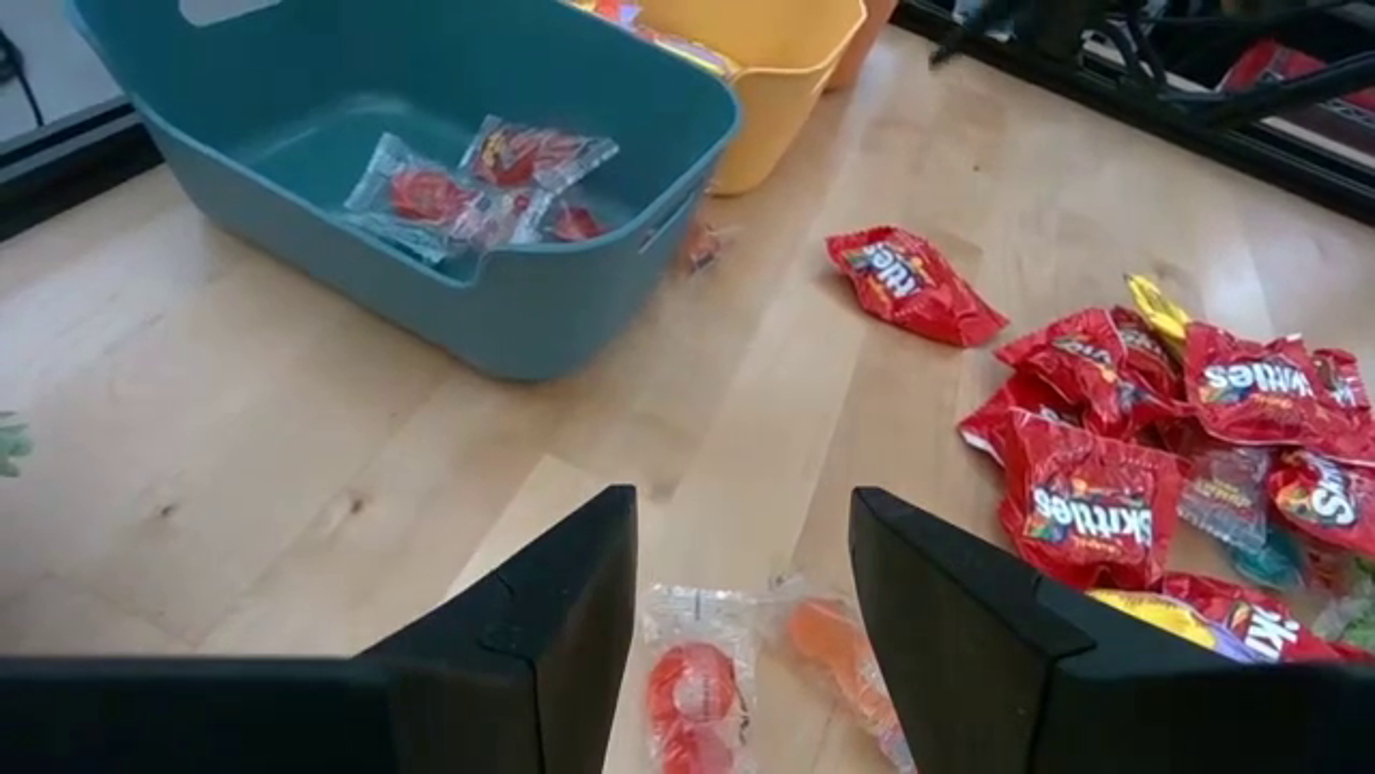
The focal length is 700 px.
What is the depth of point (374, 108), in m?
0.336
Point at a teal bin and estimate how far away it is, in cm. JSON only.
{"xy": [269, 89], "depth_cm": 29.8}
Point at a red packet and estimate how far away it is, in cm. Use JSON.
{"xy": [914, 293], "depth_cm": 33.2}
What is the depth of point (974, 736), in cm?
7.2
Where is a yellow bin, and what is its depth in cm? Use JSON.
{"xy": [780, 35], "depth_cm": 41.1}
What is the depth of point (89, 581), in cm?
18.5
